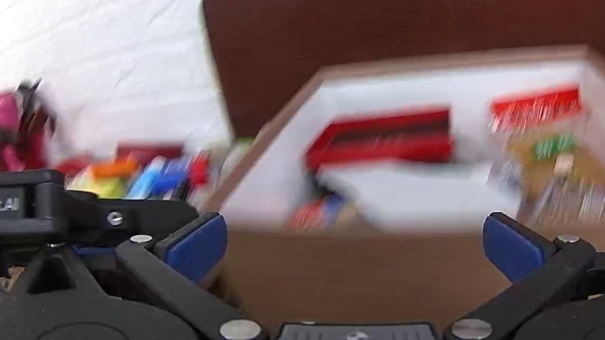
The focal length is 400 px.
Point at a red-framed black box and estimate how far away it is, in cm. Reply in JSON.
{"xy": [382, 134], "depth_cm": 39.3}
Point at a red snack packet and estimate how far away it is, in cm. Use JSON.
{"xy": [537, 102], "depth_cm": 39.8}
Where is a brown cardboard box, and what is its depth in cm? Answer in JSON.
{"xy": [398, 268], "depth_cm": 19.4}
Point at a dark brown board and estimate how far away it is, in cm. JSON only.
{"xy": [478, 1], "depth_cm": 39.0}
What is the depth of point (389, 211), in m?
0.279
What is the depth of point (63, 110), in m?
0.581
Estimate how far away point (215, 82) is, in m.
0.505
